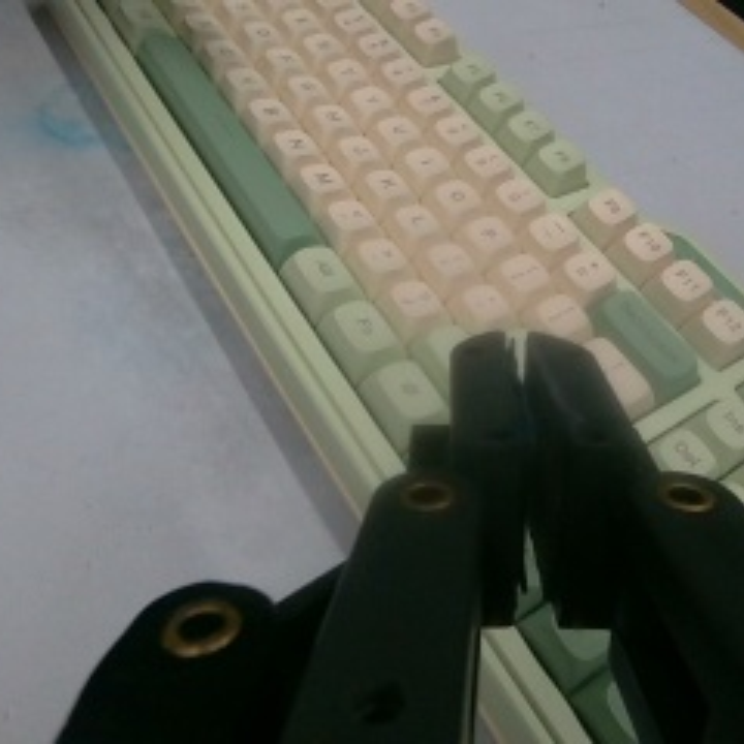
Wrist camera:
Question: I want to know how far the green space bar @ [271, 212] is from the camera. A rough figure will do. Answer in a sentence.
Answer: In camera coordinates, the green space bar @ [271, 212] has a depth of 21 cm.

Question: i need the depth for the keyboard @ [404, 224]
A rough figure will do. Answer in a sentence.
Answer: Relative to the camera, the keyboard @ [404, 224] sits at a depth of 21 cm.

Question: Work out how long the green key @ [624, 317] is. A rough figure will do. Answer in a sentence.
Answer: The length of the green key @ [624, 317] is about 4 cm.

